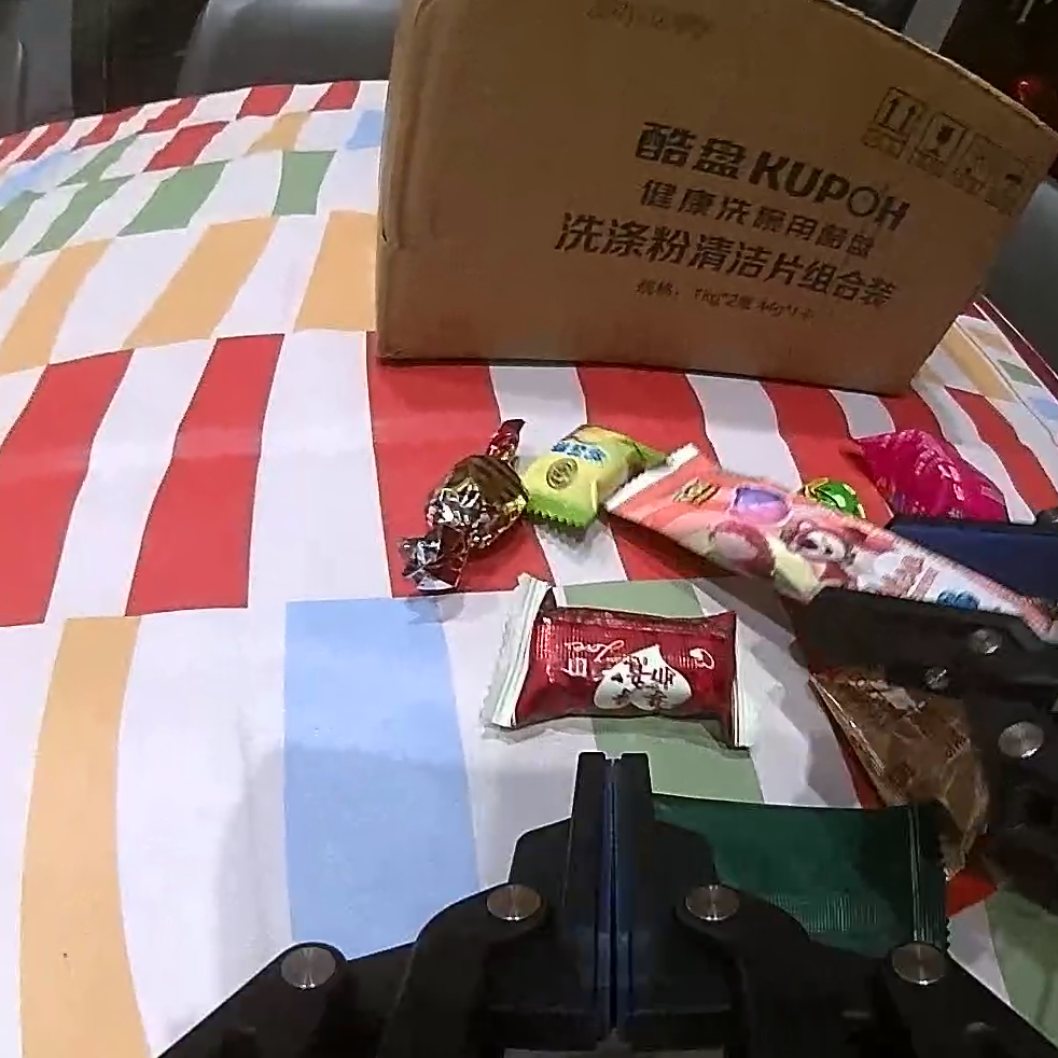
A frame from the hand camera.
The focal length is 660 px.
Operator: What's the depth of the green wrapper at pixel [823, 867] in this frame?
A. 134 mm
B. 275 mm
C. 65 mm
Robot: A.
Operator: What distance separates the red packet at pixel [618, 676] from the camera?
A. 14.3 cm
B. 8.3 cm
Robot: A.
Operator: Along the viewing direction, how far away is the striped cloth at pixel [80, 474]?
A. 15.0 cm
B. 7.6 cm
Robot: A.
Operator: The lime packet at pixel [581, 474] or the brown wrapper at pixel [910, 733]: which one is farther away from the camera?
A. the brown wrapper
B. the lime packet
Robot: B.
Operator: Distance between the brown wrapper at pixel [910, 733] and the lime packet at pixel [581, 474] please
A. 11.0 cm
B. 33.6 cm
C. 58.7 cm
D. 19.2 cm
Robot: A.
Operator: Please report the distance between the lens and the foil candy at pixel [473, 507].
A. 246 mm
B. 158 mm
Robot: B.
